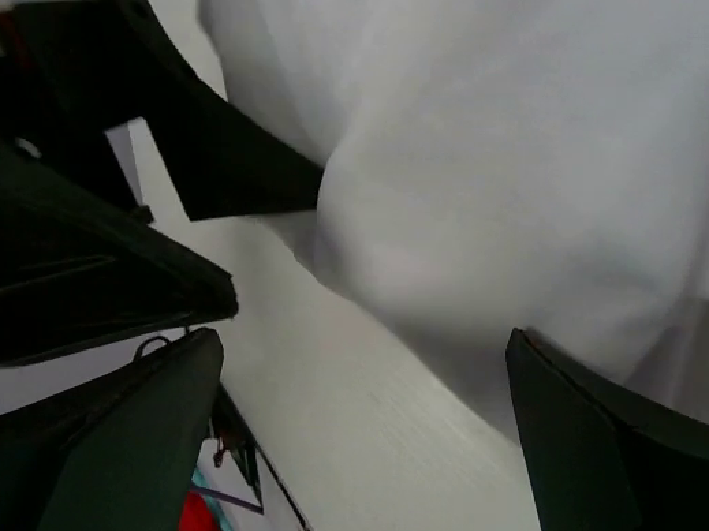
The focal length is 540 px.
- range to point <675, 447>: 6.8 cm.
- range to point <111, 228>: 15.3 cm.
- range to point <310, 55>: 23.7 cm.
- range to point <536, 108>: 13.9 cm.
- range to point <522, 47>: 13.8 cm.
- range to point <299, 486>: 42.9 cm.
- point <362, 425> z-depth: 28.9 cm.
